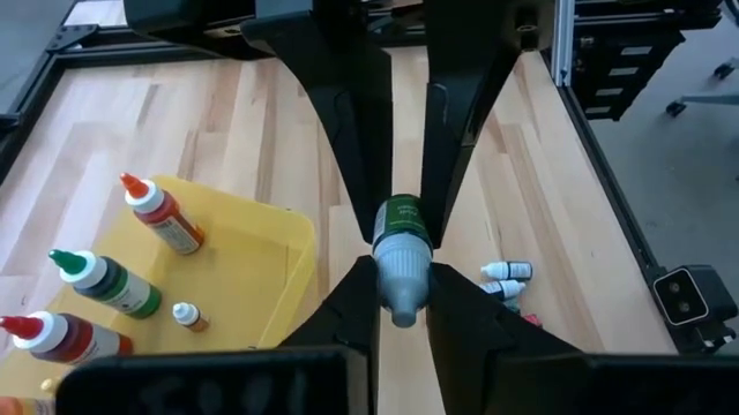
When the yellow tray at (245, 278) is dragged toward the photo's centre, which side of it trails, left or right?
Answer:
left
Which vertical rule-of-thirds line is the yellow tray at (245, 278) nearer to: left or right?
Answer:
left
